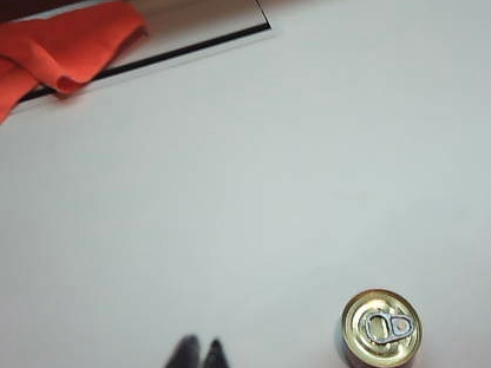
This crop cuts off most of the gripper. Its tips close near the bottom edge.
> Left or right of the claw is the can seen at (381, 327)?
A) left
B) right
B
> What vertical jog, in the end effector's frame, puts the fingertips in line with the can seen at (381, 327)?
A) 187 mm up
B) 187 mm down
B
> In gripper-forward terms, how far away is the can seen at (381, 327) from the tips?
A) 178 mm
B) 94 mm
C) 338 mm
A
